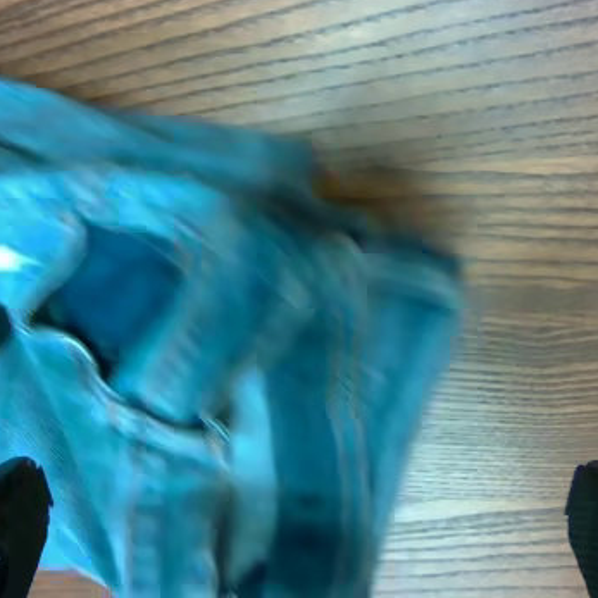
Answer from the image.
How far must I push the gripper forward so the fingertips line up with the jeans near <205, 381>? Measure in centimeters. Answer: 12.8cm
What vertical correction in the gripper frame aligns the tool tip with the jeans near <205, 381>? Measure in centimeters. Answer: 6.6cm down
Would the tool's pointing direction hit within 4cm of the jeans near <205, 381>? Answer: no
